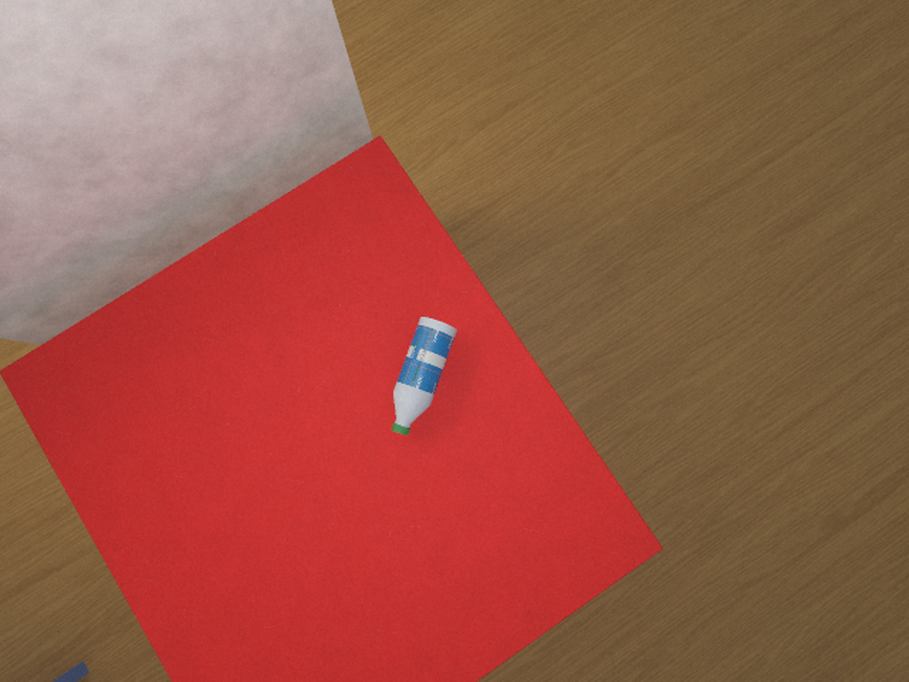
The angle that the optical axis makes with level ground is 83 deg.
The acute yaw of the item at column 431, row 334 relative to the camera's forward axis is 19 deg.
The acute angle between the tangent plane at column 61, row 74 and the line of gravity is 0 deg.
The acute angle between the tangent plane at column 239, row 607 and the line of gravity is 90 deg.
